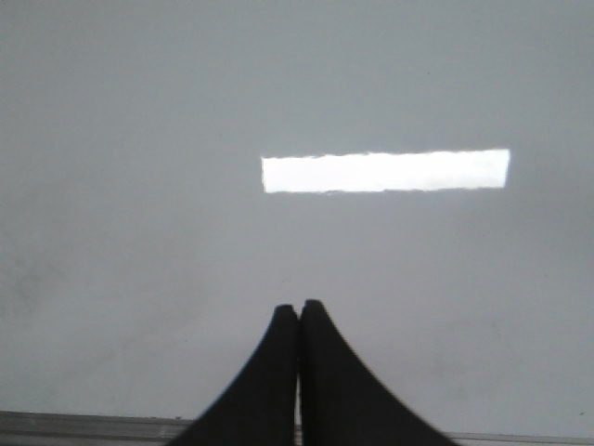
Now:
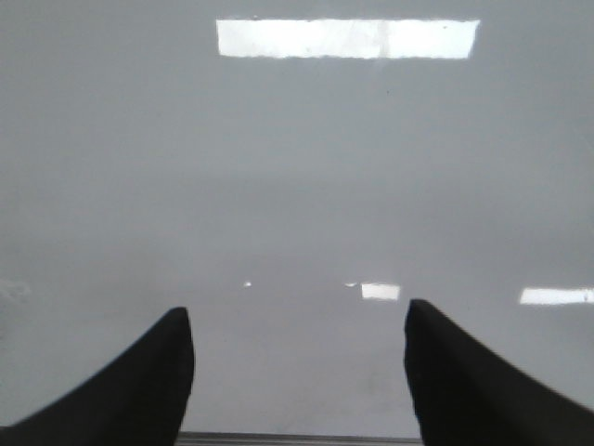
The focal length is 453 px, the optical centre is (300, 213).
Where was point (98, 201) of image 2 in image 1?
[151, 174]
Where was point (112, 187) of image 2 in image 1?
[165, 161]
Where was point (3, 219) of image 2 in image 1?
[58, 193]
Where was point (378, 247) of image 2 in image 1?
[435, 211]
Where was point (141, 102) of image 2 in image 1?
[199, 90]
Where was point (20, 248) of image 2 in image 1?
[70, 219]
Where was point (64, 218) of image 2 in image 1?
[116, 191]
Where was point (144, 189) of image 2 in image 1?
[195, 162]
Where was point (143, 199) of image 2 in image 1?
[193, 171]
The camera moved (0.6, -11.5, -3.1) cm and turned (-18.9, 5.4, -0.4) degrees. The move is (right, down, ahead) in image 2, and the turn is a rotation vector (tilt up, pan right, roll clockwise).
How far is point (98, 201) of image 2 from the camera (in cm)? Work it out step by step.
Match in image 1: (151, 174)
Lens distortion: small
Without the rotation = (151, 174) rotated by (18.9, -5.4, 0.4) degrees = (86, 7)
Shift in y = 7 - 201 = -194 px
Pixels from centre = 7 - 213 = -206 px
Depth = (focal length * move down - pixels from centre * move ahead) / shift = (453 * (-11.5) - (-206) * (-3.1)) / (-194) = (-5209.5 - 638.6) / (-194) = -5848.1 / (-194) = 30.1 cm
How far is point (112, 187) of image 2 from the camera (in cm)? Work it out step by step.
Match in image 1: (165, 161)
Lens distortion: small
Without the rotation = (165, 161) rotated by (18.9, -5.4, 0.4) degrees = (101, -9)
Shift in y = -9 - 187 = -196 px
Pixels from centre = -9 - 213 = -222 px
Depth = (focal length * move down - pixels from centre * move ahead) / shift = (453 * (-11.5) - (-222) * (-3.1)) / (-196) = (-5209.5 - 688.2) / (-196) = -5897.7 / (-196) = 30.1 cm
